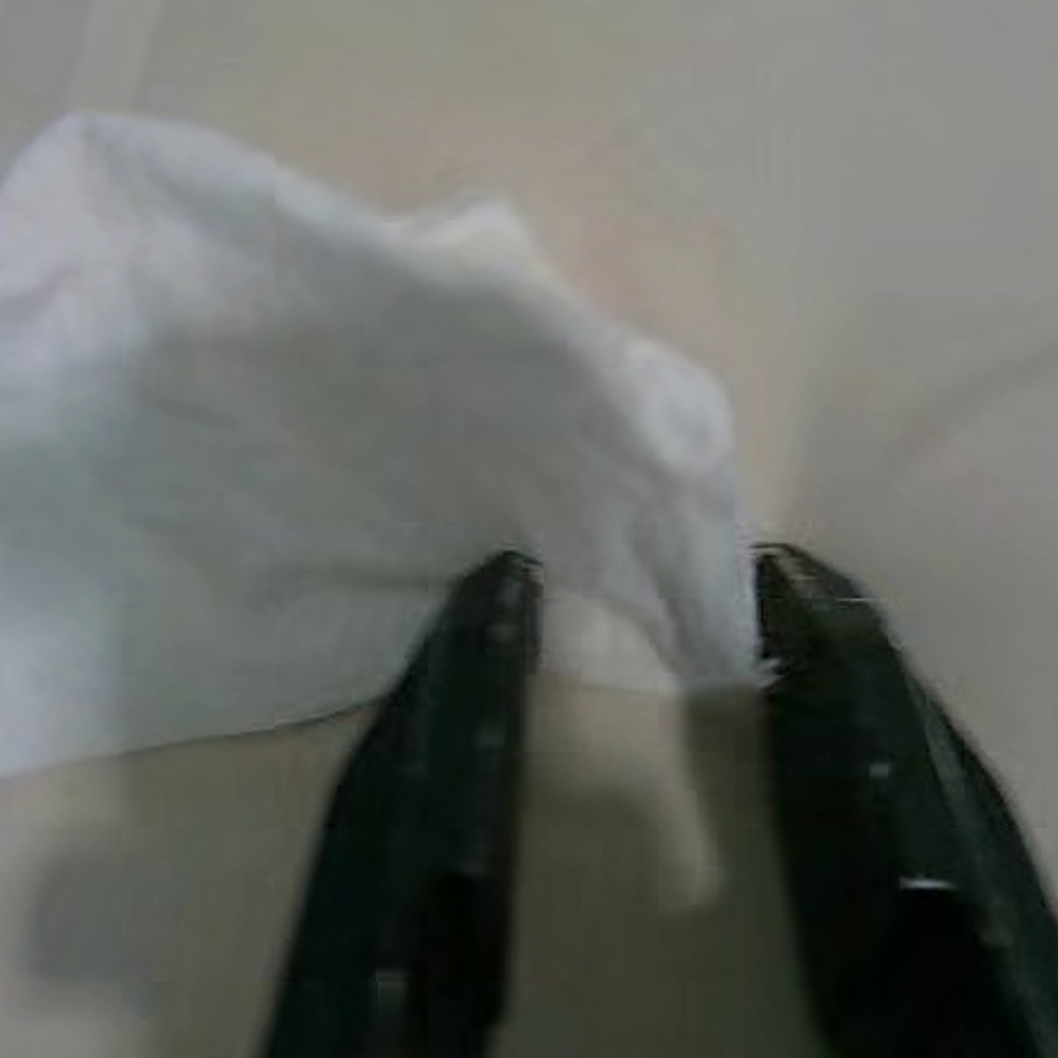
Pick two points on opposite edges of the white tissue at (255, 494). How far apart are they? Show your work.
Physical span ~ 6.2 cm
Opposite edges: (202, 132), (289, 722)
Span in the image = sqrt((289 - 202)**2 + (722 - 132)**2) = 596 px
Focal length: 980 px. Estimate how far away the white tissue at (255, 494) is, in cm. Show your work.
Distance = focal length * physical span / span in the image = 980 * 6.2 / 596 = 10.2 cm
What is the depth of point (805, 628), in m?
0.08
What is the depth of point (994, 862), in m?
0.07
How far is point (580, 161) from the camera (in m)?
0.12
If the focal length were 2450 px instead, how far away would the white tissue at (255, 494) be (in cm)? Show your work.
Distance = focal length * physical span / span in the image = 2450 * 6.2 / 596 = 25.5 cm
